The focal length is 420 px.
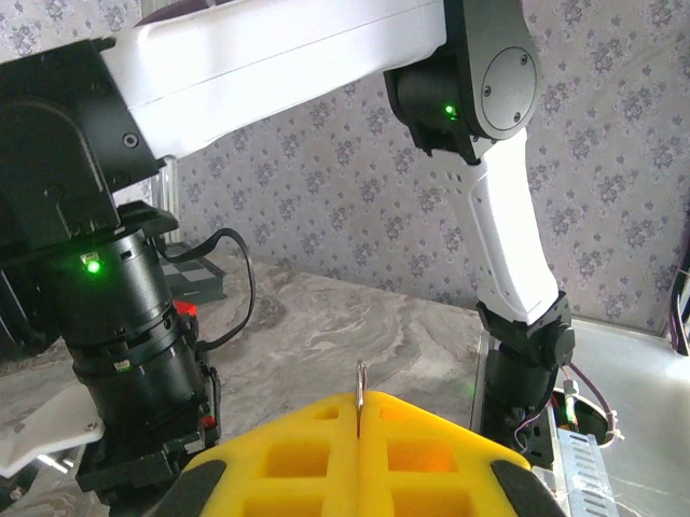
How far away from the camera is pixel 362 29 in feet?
0.754

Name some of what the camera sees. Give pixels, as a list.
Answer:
- keyring [360,393]

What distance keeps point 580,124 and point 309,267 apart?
56.4 cm

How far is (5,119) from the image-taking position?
0.503ft

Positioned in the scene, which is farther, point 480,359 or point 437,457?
point 480,359

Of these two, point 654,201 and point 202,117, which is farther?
point 654,201

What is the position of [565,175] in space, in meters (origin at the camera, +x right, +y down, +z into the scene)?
(0.357, -0.140, 0.696)

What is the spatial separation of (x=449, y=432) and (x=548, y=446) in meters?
0.430

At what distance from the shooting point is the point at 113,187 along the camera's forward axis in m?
0.186

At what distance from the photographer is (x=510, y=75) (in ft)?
0.877

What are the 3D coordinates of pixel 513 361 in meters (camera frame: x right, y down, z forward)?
(0.174, 0.108, 0.447)

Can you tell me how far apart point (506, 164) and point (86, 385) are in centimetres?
30.5

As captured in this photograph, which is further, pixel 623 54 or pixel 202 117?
pixel 623 54

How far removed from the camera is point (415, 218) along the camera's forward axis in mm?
803

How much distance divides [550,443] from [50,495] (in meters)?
0.452

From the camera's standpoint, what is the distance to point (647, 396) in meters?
0.530

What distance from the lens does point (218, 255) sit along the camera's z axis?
851mm

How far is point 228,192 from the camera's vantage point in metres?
0.926
